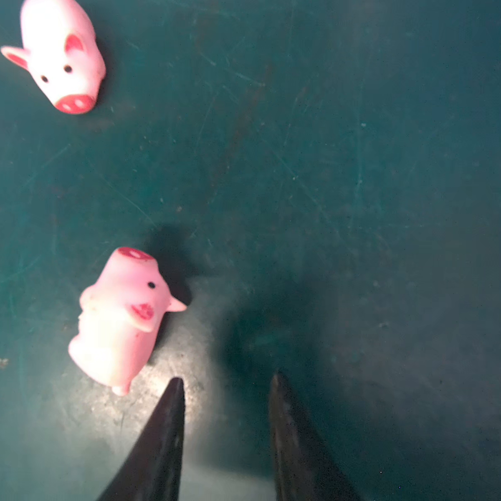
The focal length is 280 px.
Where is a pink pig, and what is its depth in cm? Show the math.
Pixel: (125, 303)
Endpoints: (83, 291), (155, 340)
Apparent size = √((155 − 83)² + (340 − 291)²) = 87 px
Actual size ≈ 3.2 cm
Distance from the camera = focal length × actual size / apparent size = 280 × 3.2 / 87 = 10.3 cm
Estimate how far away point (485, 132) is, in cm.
10.9
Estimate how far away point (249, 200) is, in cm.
12.2
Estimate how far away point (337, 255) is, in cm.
11.4
